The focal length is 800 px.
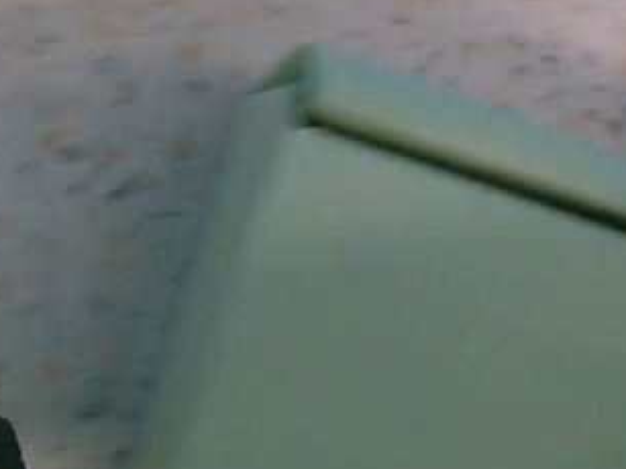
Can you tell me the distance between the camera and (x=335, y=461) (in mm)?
76

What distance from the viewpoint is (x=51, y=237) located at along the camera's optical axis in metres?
0.110

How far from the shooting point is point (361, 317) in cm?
7.5

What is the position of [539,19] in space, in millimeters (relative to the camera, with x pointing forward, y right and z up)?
(121, 36, 34)

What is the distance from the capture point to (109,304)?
0.370 feet

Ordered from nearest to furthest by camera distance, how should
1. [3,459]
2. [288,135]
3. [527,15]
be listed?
[288,135] → [3,459] → [527,15]

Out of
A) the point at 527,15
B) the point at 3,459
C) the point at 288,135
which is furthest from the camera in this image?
the point at 527,15

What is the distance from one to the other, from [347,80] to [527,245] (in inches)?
0.95

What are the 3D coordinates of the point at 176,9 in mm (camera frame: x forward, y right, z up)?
(110, -19, 31)

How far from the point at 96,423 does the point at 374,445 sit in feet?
0.170

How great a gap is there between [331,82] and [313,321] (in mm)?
22

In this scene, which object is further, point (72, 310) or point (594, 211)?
point (72, 310)

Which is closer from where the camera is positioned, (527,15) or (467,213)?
(467,213)

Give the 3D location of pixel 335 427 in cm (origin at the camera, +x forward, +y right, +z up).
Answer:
(7.6, 0.2, -1.8)

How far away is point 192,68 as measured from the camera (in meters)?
0.111

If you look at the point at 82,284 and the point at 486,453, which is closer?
the point at 486,453

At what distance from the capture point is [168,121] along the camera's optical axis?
112mm

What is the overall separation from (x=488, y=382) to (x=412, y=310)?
0.011 m

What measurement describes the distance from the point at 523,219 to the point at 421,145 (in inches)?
0.50

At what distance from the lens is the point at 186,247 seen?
114mm

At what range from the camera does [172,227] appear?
4.46 inches

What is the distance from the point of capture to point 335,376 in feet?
0.246

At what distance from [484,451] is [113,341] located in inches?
2.22
